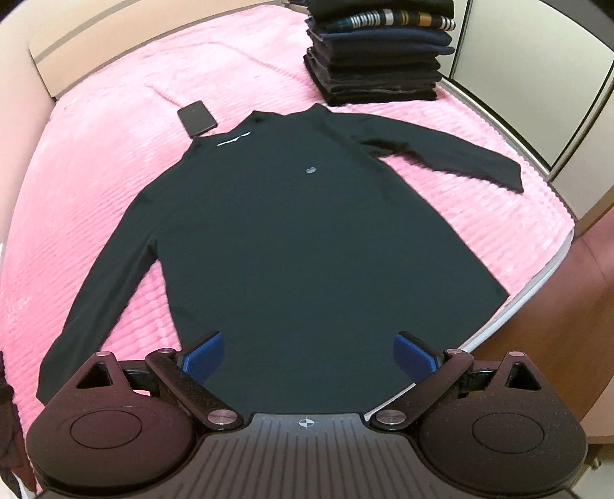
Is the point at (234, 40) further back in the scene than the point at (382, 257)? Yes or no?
yes

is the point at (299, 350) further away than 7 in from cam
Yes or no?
yes

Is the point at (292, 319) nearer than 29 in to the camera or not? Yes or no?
yes

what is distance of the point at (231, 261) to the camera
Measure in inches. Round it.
about 19 in

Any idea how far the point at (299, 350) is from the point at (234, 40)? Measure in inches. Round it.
about 50 in

